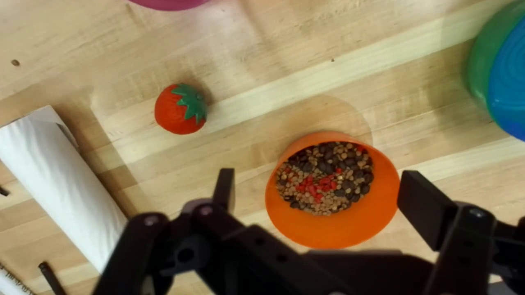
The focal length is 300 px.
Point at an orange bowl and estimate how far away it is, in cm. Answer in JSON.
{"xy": [340, 230], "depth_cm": 31.0}
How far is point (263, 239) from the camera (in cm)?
9.1
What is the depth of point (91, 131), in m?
0.30
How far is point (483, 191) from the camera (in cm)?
31.5
